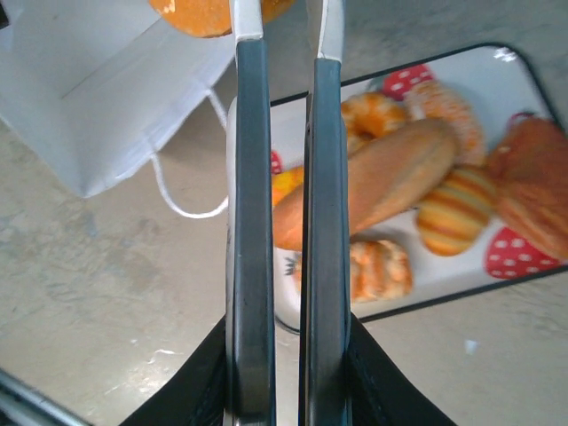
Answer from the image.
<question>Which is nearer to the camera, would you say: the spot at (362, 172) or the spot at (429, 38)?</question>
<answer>The spot at (362, 172).</answer>
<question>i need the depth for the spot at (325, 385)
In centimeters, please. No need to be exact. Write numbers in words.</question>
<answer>Seven centimetres.</answer>
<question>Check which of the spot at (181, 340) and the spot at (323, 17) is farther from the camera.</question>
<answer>The spot at (181, 340).</answer>
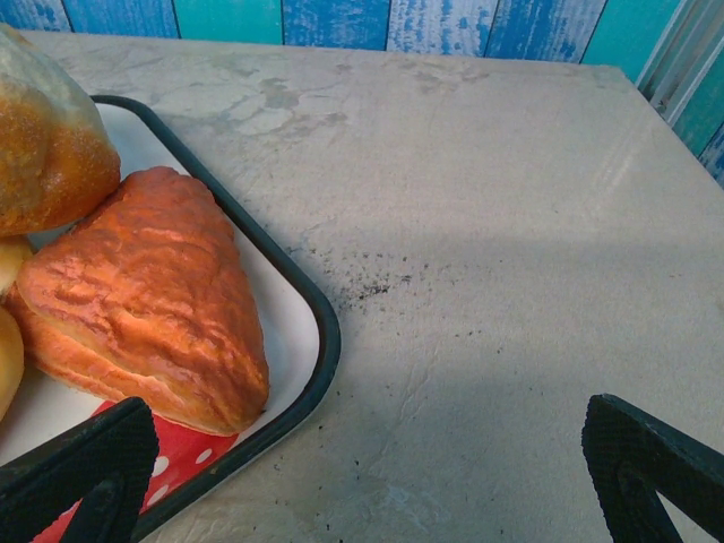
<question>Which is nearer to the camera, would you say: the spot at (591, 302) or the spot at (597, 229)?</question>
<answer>The spot at (591, 302).</answer>
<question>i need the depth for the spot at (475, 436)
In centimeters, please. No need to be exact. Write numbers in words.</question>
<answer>Seventeen centimetres.</answer>
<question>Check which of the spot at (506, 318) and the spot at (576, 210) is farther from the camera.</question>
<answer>The spot at (576, 210).</answer>
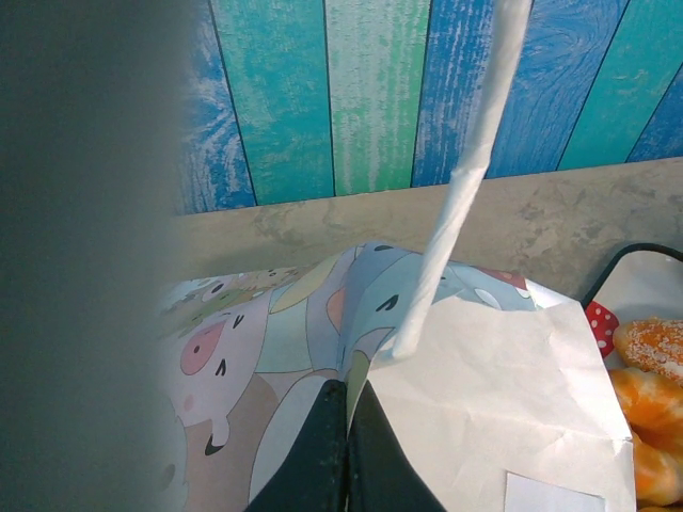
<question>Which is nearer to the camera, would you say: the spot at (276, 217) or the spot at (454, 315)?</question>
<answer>The spot at (454, 315).</answer>
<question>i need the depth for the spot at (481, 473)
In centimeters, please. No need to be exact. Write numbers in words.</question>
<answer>Sixteen centimetres.</answer>
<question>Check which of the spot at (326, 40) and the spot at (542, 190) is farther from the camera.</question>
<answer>The spot at (542, 190).</answer>
